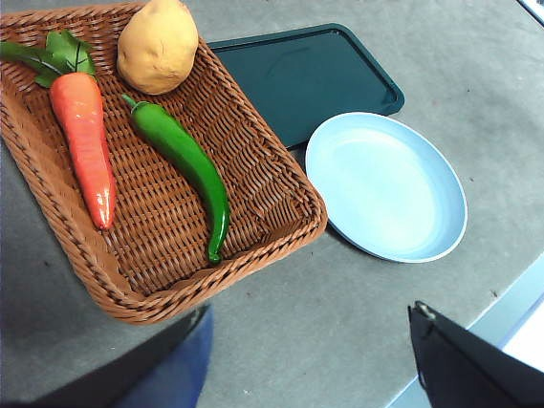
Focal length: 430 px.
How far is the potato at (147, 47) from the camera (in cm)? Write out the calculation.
True span ≈ 6.9 cm
Opposite edges: (118, 47), (197, 47)
Span in the image = 197 - 118 = 79 px
Distance = focal length * true span / span in the image = 430 * 6.9 / 79 = 37.6 cm
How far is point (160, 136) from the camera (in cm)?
37.9
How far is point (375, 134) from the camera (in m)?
0.525
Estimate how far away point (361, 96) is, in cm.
56.4
